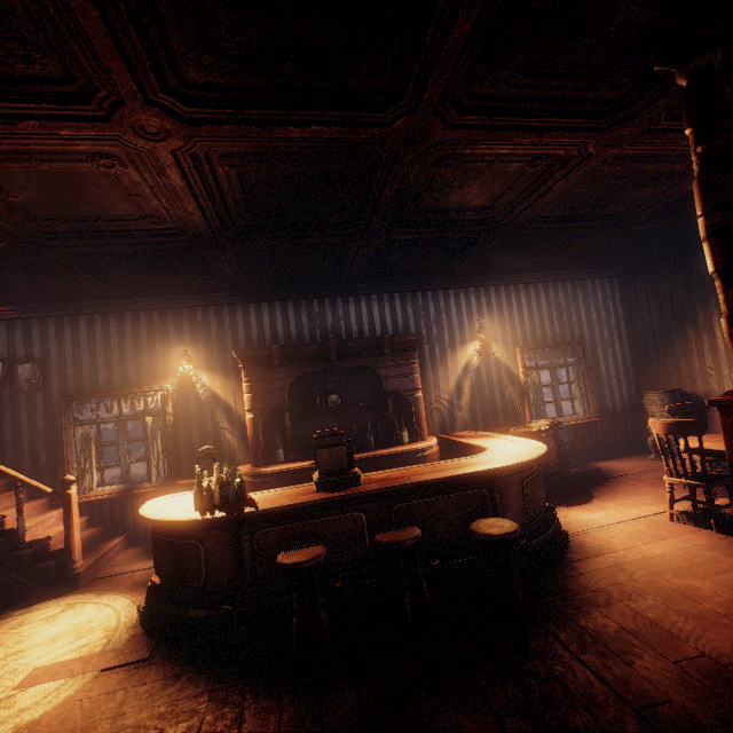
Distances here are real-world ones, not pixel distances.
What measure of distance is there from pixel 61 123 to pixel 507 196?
13.2 ft

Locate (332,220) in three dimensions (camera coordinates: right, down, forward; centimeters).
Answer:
(-39, -168, 421)

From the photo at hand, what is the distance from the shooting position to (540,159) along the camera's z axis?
351 cm

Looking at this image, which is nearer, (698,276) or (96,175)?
(96,175)

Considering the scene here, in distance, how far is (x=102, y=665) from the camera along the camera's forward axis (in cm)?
296

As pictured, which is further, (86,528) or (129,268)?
(86,528)

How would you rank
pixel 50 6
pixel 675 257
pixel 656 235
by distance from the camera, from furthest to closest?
pixel 675 257 → pixel 656 235 → pixel 50 6

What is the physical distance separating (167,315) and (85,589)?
3979mm

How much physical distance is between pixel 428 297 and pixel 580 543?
465 centimetres

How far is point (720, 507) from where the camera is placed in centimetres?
400

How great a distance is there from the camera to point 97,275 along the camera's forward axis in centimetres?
495

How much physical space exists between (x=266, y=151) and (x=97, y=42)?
1.17 meters

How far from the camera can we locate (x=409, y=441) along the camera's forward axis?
640cm

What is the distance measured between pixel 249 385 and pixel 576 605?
4973mm

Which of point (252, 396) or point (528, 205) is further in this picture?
point (252, 396)

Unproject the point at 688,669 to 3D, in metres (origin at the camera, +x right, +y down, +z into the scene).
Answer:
(2.01, 1.89, 2.28)

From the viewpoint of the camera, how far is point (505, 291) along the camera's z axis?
7.45 meters

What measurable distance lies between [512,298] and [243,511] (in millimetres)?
6387

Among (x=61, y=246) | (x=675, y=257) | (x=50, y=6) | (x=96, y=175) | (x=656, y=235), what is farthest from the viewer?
(x=675, y=257)

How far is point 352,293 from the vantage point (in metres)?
6.75

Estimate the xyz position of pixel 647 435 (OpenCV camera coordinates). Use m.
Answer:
(5.87, 1.45, 7.66)

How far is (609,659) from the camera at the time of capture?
8.00ft

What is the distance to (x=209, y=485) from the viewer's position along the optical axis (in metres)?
3.84
